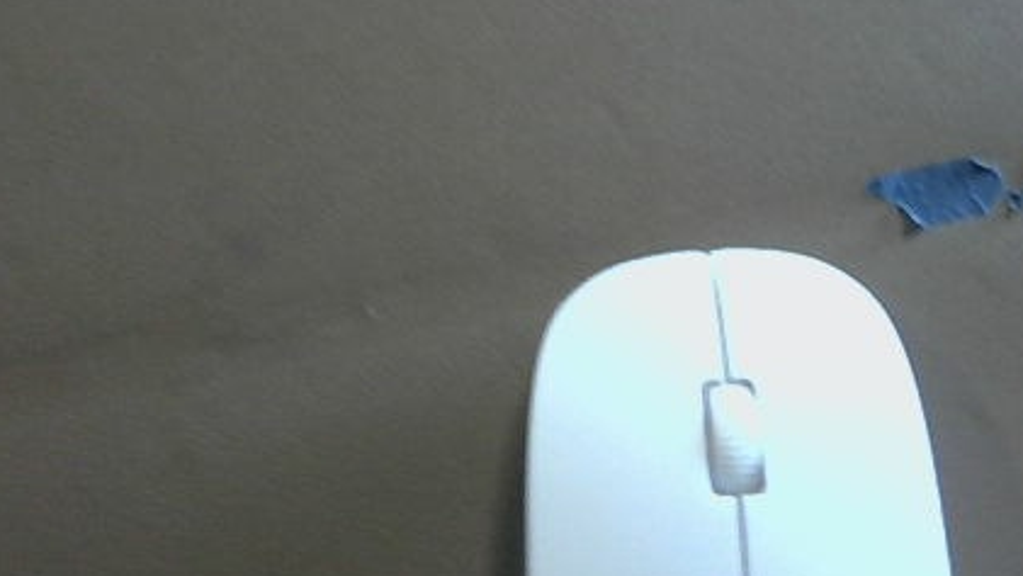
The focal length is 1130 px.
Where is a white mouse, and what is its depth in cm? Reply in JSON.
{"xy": [737, 526], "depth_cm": 14.8}
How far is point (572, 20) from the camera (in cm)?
18.4
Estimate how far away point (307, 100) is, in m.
0.179
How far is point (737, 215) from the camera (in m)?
0.179
